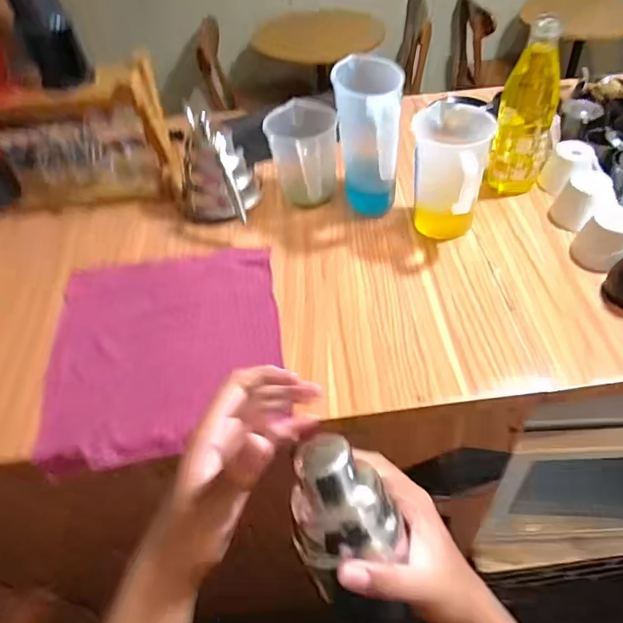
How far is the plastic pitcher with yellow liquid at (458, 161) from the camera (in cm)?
73.7
